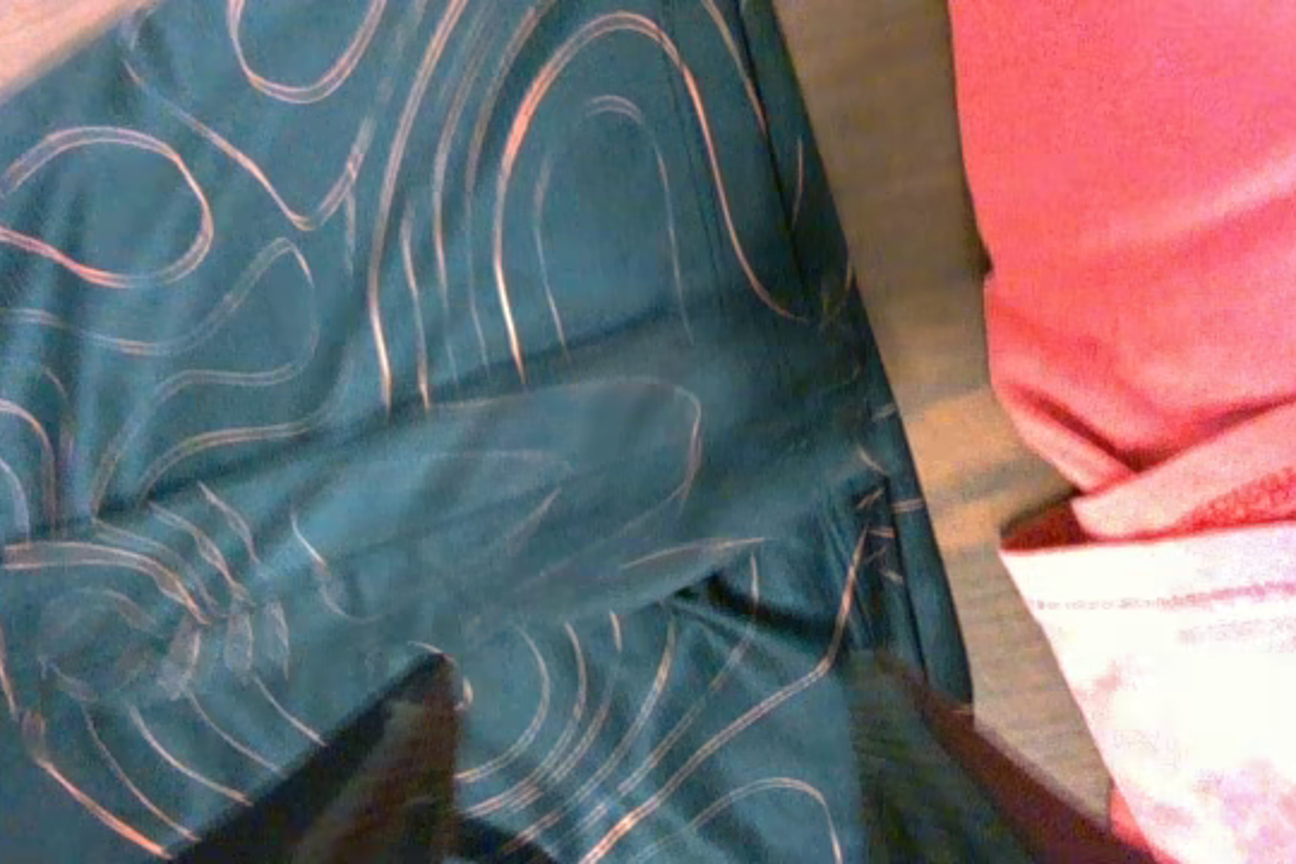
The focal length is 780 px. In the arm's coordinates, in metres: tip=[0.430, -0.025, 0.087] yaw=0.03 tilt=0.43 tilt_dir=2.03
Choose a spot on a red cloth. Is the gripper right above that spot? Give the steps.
Red cloth: at (1196, 128)
Going straight down, the gripper lands at: (723, 558)
Error right in the image ≈ 0.094 m
Error up in the image ≈ 0.092 m
Image right, in the arm's axes = (cos(yaw), sin(yaw)) = (cos(0.03), sin(0.03)) = (1.000, 0.030)
Image up, in the arm's axes = (-sin(yaw), cos(yaw)) = (-0.030, 1.000)
Move = error right × image right + error up × image up = 0.094 × (1.000, 0.030) + 0.092 × (-0.030, 1.000) = (0.091, 0.095) m
Target = tip + move = (0.430, -0.025) + (0.091, 0.095) = (0.521, 0.070) m
Distance to move = √(0.091² + 0.095²) = 0.132 m
Lined up (within 0.02 m)? 0.132 ≥ 0.02, so no
